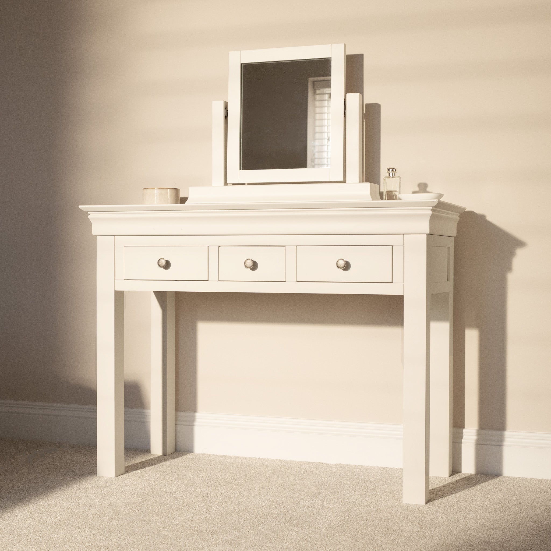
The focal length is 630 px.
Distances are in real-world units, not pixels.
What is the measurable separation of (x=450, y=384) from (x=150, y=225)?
1135mm

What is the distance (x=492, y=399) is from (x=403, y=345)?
1.24 ft

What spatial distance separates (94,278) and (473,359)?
4.91 feet

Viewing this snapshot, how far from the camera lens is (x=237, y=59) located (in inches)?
91.6

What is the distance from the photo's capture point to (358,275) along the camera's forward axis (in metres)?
1.86

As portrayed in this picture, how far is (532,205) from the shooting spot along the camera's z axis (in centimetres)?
217

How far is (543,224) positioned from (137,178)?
5.00ft

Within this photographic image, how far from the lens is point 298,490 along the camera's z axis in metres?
2.00

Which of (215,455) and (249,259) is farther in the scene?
(215,455)

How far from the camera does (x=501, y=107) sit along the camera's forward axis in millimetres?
2188

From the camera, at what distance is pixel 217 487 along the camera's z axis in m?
2.01

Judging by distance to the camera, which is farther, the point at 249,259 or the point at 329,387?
the point at 329,387

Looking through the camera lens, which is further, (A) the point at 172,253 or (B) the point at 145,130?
(B) the point at 145,130

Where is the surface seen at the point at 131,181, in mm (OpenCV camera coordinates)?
(-578, -377, 2537)

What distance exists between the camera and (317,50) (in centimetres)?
225

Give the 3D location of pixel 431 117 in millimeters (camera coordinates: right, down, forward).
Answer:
(554, -559, 2248)

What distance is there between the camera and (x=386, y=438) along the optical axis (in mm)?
2273

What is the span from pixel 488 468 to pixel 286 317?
89 centimetres

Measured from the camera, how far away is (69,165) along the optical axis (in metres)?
2.60

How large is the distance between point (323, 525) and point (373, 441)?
2.01 feet

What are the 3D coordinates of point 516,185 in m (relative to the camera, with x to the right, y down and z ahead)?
(0.83, -0.31, 2.18)
